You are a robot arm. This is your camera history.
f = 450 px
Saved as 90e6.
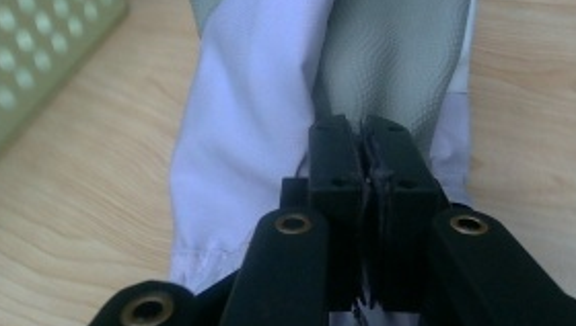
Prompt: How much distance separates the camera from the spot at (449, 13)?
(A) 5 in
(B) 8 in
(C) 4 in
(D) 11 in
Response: A

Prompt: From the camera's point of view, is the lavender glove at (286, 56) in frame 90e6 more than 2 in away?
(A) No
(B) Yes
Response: B

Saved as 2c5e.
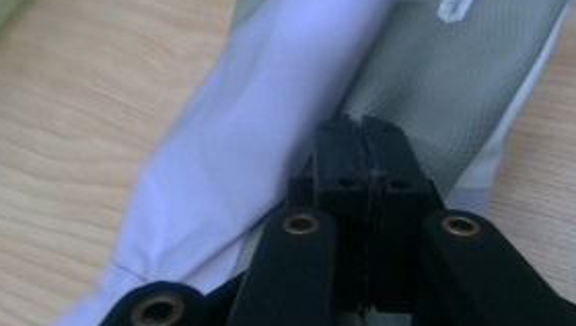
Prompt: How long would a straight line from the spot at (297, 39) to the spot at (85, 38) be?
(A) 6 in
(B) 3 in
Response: A

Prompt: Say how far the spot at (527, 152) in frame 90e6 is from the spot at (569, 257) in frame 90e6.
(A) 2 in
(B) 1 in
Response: A

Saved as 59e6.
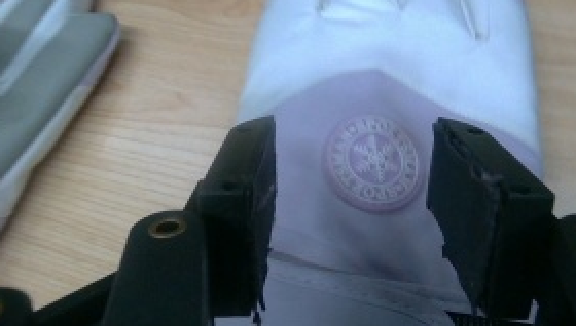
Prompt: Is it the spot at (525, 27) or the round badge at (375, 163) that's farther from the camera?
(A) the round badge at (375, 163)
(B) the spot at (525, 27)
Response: B

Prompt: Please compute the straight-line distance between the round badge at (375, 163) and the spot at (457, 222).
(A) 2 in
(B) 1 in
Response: A

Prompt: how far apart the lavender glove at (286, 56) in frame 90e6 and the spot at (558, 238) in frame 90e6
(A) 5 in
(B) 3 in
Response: A

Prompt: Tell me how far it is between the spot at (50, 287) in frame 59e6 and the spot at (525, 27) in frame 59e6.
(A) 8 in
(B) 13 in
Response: A

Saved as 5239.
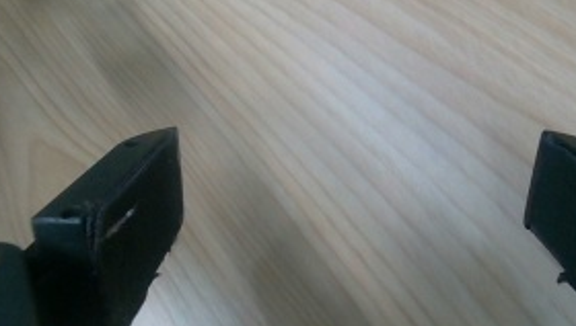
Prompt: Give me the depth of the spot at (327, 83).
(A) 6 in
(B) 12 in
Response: A

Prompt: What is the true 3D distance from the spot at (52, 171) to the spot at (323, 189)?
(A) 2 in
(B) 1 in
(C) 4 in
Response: C

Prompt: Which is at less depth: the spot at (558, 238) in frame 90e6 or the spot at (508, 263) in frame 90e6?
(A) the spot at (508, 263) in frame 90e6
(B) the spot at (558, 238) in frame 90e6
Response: A

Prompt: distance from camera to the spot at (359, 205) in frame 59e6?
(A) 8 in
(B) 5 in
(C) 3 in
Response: B

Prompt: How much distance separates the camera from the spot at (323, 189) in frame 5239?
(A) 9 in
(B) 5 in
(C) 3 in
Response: B

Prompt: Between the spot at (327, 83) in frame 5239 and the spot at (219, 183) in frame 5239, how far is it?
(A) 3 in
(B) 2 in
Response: B

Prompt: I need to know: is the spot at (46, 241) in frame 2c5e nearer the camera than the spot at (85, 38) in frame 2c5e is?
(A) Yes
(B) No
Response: A

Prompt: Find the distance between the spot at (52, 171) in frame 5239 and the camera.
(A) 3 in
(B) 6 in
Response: B

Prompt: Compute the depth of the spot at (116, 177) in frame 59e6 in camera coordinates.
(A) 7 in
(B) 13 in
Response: A

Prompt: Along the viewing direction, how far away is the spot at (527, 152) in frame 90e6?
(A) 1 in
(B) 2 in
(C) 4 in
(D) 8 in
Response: D

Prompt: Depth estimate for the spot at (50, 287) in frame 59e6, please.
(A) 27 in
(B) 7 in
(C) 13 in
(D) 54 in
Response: B

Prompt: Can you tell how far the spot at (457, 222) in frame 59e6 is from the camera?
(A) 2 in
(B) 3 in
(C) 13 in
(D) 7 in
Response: B

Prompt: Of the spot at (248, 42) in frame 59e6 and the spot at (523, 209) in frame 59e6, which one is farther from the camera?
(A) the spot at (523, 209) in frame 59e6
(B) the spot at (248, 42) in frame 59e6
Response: B

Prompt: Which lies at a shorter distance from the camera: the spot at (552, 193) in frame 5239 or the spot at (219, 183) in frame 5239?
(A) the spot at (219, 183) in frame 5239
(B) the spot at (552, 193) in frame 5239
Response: B

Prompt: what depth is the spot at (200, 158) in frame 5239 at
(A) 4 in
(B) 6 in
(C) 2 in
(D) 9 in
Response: B

